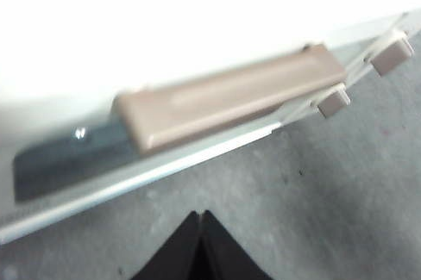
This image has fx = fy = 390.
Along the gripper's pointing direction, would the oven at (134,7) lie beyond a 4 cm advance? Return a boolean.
true
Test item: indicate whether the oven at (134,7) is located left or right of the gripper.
Going by the photo, left.
